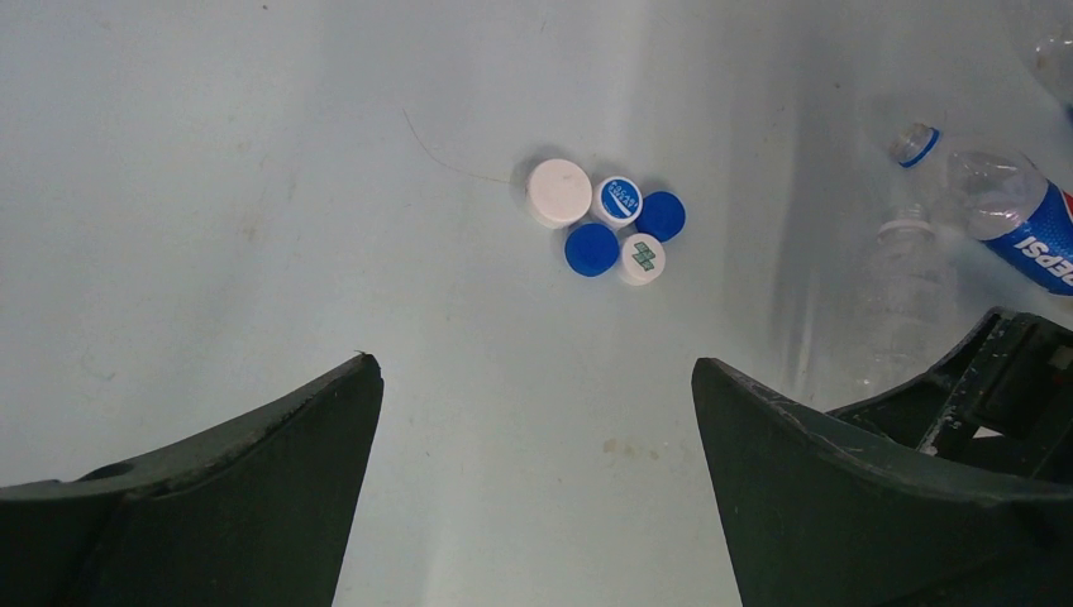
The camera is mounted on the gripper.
> Is the 6 cm opening of the gripper wide enough for the blue cap @ (590, 240)? Answer yes or no.
yes
> which way must the bottle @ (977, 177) travel sideways to end up centred in the photo?
left
> With the bottle as the reference, is the blue cap @ (590, 240) to its left or right in the image?
left
